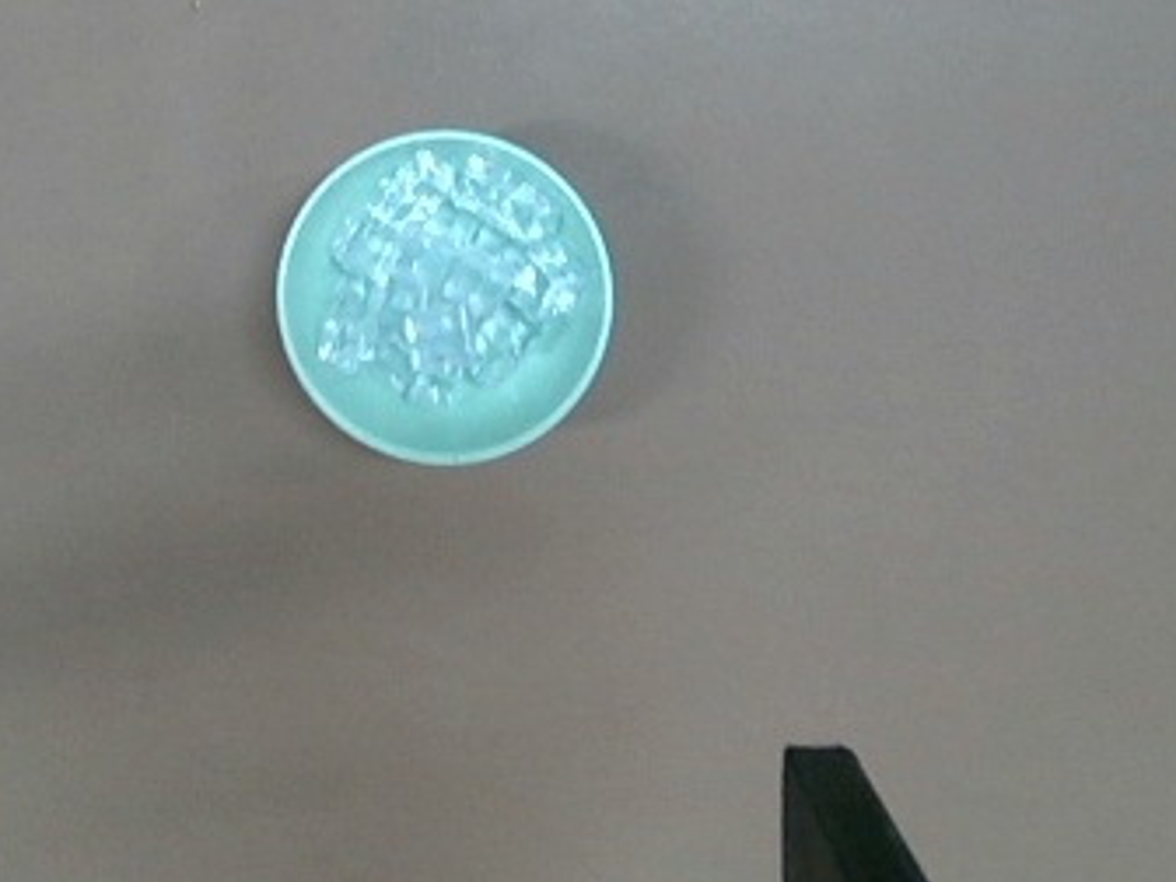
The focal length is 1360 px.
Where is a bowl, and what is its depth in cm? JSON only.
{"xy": [484, 425], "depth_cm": 56.4}
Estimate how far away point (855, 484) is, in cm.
59.7
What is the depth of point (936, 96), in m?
0.571
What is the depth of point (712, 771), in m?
0.619
